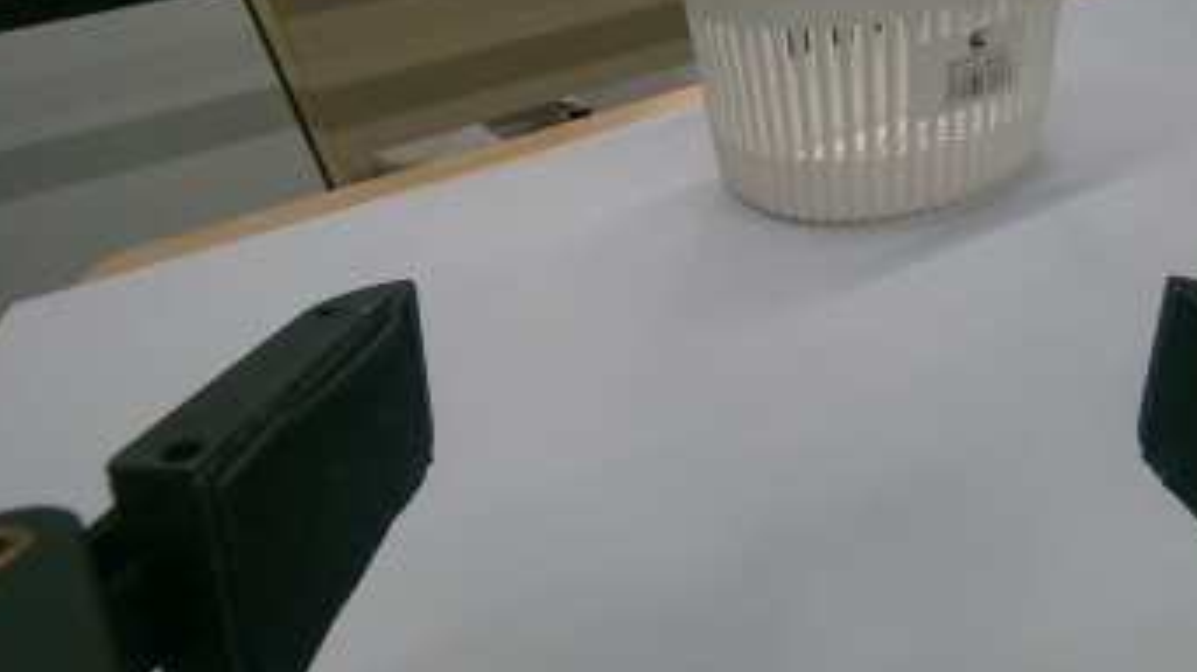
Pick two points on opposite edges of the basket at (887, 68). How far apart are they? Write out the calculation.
Real size: about 14.1 cm
Edges: (691, 33), (1055, 33)
Apparent size = 1055 - 691 = 364 px
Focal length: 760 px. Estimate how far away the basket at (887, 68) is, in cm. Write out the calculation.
Distance = focal length * real size / apparent size = 760 * 14.1 / 364 = 29.4 cm
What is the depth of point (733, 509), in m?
0.195
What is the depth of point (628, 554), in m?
0.188
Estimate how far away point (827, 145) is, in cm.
28.8
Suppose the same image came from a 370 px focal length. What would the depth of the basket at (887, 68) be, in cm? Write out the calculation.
Distance = focal length * real size / apparent size = 370 * 14.1 / 364 = 14.3 cm
